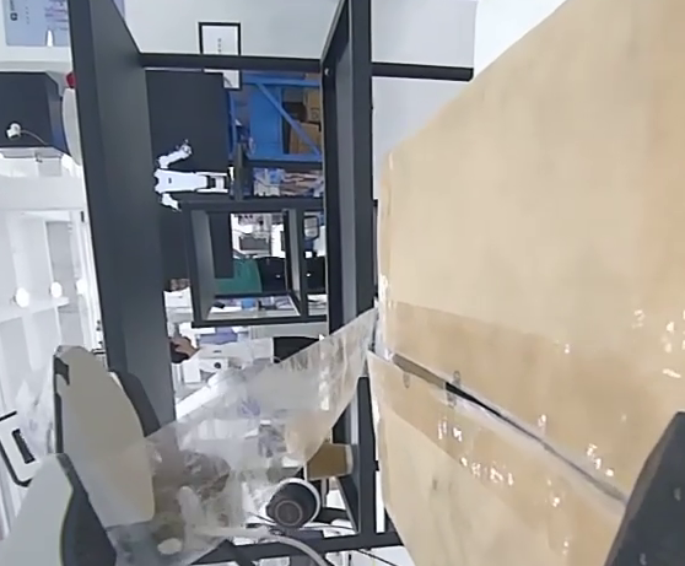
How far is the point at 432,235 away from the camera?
0.247 meters

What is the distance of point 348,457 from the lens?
94.2cm

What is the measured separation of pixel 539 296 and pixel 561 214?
0.022m

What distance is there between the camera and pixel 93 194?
800 millimetres

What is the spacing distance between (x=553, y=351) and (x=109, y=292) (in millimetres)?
744

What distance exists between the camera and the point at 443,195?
0.774 ft

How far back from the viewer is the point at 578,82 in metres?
0.157

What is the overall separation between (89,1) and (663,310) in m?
0.838

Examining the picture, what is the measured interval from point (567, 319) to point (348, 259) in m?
0.861

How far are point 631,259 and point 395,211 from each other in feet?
0.644

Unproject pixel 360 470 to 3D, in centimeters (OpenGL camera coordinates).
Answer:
(1.9, -28.0, -84.9)

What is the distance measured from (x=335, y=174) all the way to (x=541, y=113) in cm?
92.6

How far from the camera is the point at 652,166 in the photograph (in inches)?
5.00

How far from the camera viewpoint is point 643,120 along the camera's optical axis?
13.0 cm

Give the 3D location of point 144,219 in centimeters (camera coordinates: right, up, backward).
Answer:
(-30.9, 8.9, -97.5)

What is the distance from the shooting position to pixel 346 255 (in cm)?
99.6

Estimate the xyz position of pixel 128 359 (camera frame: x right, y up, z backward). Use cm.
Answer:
(-28.7, -10.7, -81.0)

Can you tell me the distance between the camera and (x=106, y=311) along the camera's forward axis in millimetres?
801
